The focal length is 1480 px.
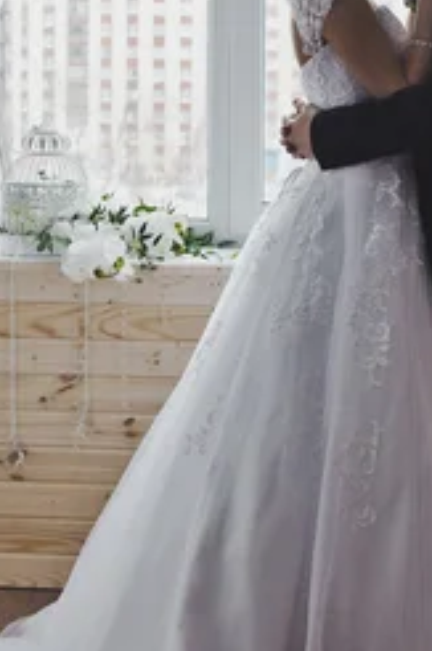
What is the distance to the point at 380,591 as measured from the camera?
2.57 meters

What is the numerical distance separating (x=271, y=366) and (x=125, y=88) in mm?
1433

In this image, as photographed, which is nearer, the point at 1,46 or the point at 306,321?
the point at 306,321

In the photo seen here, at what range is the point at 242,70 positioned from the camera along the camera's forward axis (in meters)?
3.79

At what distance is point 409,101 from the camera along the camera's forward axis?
269 cm

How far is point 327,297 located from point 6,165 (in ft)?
5.00

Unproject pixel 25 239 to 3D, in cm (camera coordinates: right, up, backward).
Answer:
(-46, 21, -358)

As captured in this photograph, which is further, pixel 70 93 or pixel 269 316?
pixel 70 93

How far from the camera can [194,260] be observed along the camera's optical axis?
11.7ft

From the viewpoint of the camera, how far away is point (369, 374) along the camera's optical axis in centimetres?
261

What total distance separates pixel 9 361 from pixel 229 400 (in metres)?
1.04

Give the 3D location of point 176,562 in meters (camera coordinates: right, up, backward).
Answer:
(-0.07, -0.42, -2.69)

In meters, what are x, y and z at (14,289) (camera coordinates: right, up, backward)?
(-0.48, 0.09, -3.56)

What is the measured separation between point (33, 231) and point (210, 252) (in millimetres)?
436

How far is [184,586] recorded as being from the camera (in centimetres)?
261

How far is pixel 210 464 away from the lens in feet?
8.76

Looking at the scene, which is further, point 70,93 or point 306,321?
point 70,93

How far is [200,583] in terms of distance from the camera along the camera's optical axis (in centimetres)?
262

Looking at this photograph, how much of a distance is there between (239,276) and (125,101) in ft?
4.00

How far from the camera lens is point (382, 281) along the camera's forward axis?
2649 mm

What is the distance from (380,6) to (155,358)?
3.67 ft
